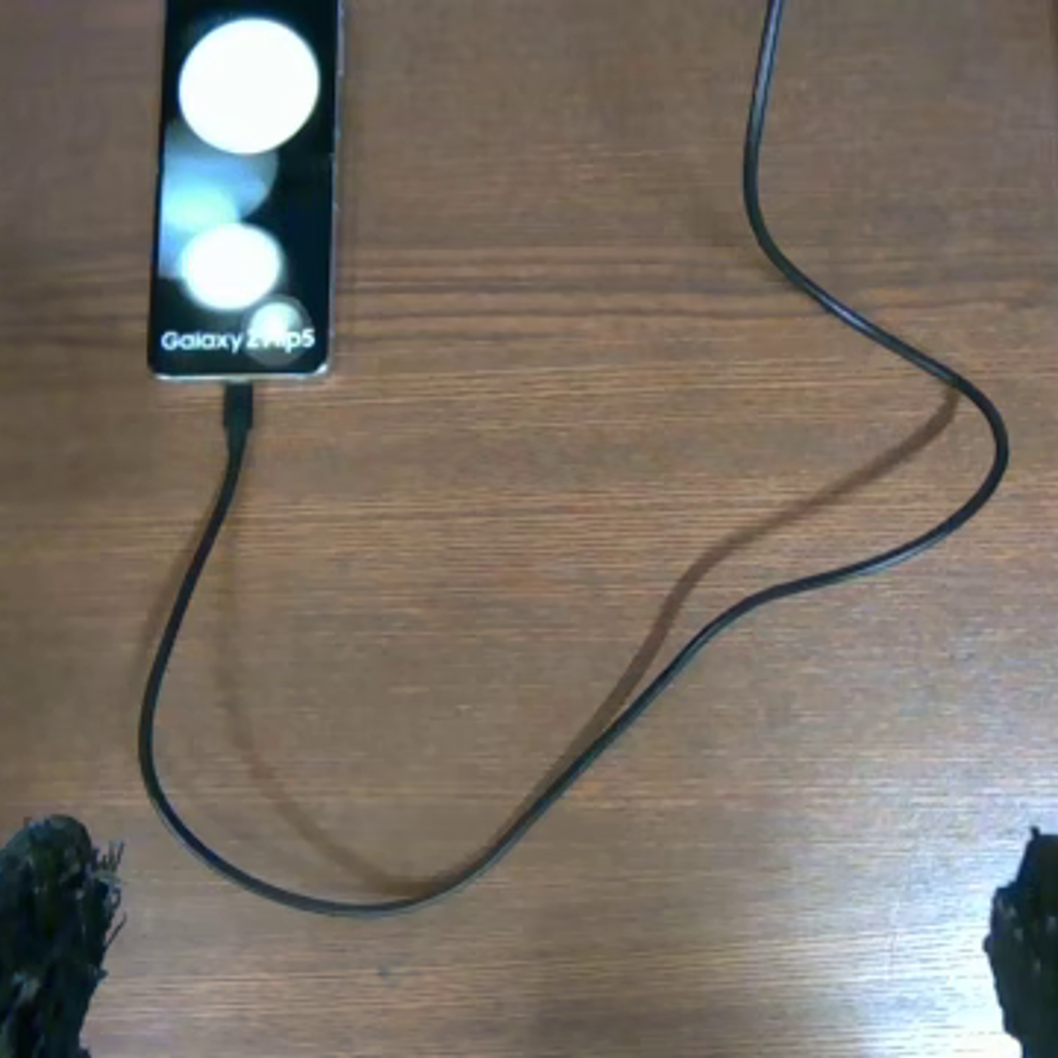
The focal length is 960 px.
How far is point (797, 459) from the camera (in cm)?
35.8
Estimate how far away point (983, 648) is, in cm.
34.7
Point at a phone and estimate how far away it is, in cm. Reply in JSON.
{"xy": [254, 48], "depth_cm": 37.9}
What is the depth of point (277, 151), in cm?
37.3
